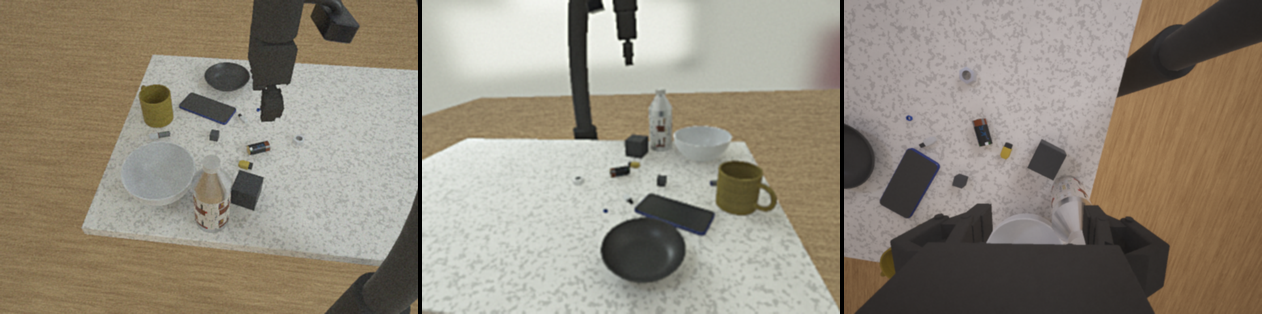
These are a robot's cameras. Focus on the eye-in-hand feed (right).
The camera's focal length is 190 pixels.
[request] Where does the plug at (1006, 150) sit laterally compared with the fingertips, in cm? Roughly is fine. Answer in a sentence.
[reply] Compared with the fingertips, the plug at (1006, 150) sits off to the side by 8 centimeters to the left.
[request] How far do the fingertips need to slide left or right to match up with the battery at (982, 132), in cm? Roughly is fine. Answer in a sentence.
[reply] The lateral offset of the battery at (982, 132) from the gripper fingertips is 12 centimeters to the left.
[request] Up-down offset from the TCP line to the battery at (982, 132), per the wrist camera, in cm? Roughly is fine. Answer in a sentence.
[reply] The vertical component of the battery at (982, 132)'s offset from the gripper axis, in the wrist image, is 4 centimeters up.
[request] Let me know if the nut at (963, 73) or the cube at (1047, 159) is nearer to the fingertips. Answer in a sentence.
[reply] For the nut at (963, 73) versus the cube at (1047, 159), the item nearer the tool tip is the cube.
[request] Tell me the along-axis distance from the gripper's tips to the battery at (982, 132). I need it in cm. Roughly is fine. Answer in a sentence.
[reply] Counting only the direction the gripper points, the battery at (982, 132) is ahead of the jaw tips by 23 centimeters.
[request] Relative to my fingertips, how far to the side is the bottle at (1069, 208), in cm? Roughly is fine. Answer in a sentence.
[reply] The arm's lateral step to align the jaws with the bottle at (1069, 208) is 3 centimeters to the right.
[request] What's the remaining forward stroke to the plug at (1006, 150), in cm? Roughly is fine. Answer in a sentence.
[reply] In the pointing direction, the distance still to close between the jaws and the plug at (1006, 150) is 24 centimeters.
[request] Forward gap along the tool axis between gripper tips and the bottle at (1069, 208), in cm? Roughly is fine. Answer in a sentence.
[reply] The fingertips would draw level with the bottle at (1069, 208) after a forward move of 12 centimeters.
